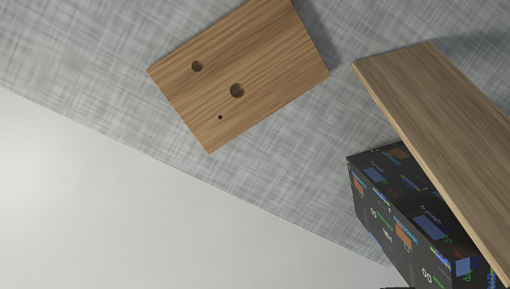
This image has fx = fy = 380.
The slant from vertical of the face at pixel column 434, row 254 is 0°.
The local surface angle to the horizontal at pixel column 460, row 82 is 63°.
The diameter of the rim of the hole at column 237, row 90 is 0.014 meters.
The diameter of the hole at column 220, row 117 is 0.004 meters.
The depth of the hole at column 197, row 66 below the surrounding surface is 0.007 meters.
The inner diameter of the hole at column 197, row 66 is 0.010 meters.
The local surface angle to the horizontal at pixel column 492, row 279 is 0°.
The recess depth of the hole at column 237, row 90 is 0.010 meters.
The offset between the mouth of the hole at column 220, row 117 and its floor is 0.006 meters.
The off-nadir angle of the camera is 21°.
